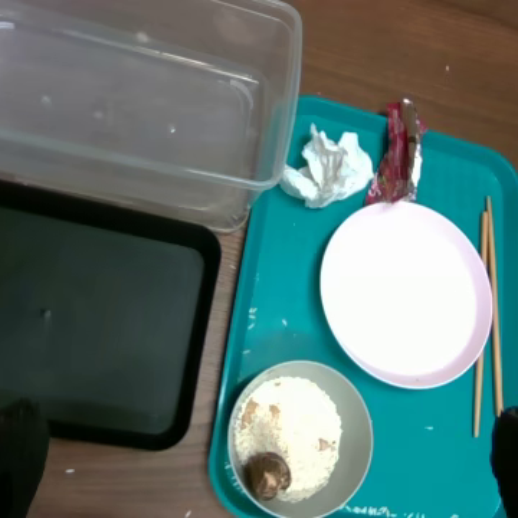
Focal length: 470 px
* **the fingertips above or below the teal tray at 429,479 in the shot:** above
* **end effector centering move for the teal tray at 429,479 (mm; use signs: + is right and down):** +146, +299
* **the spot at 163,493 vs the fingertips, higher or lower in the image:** lower
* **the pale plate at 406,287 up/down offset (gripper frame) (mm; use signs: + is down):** +162
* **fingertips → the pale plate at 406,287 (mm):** 406
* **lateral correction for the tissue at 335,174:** right
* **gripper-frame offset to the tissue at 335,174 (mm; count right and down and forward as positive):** +62, +54, +377
